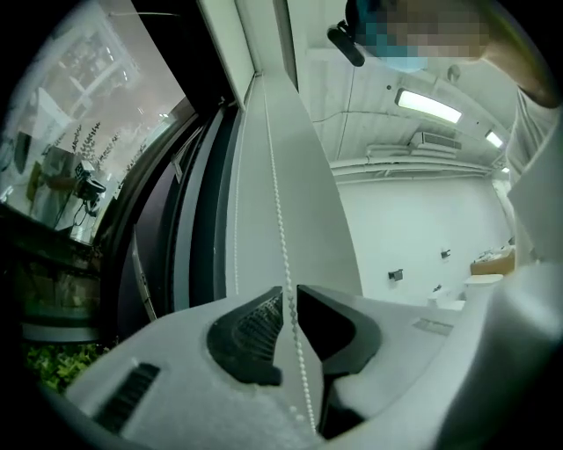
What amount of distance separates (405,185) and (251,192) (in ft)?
8.672

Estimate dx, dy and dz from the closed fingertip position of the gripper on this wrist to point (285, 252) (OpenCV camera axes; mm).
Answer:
(-5, -6, 107)

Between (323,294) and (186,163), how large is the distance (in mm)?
343

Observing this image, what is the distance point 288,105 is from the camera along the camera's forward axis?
368 millimetres

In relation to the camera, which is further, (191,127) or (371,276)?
(371,276)

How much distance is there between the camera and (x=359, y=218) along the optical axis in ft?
5.543

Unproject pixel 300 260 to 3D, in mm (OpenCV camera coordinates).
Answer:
(27, 59, 209)

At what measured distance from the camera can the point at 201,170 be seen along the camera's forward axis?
23.5 cm

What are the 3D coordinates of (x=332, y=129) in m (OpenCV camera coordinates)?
(0.596, -1.173, 1.385)

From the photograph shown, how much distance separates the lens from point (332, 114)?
1.193 metres

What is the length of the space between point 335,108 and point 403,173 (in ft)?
5.385

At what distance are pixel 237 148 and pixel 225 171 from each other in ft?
0.350

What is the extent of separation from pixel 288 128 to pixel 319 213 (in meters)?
0.266

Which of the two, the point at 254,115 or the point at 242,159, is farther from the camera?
the point at 254,115

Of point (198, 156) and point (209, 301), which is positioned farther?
point (198, 156)

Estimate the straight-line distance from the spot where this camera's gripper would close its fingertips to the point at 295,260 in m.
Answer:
0.101

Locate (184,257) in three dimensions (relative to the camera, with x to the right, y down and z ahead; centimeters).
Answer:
(-15.2, 5.2, 17.2)

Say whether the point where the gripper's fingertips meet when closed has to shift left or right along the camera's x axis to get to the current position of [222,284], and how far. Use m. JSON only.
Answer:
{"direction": "left", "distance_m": 0.113}

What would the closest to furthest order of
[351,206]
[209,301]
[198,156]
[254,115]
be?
[209,301] → [198,156] → [254,115] → [351,206]

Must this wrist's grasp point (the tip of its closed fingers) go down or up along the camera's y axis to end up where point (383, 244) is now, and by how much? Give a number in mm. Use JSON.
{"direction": "down", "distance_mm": 226}

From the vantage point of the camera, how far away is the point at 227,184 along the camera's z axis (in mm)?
272

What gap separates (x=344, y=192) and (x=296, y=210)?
6.142ft

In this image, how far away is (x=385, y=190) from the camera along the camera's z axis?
5.778 ft

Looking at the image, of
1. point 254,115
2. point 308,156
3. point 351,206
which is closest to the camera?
point 308,156

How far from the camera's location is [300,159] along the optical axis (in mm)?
276

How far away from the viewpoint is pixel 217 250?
0.688 feet

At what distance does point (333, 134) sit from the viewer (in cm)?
145.4
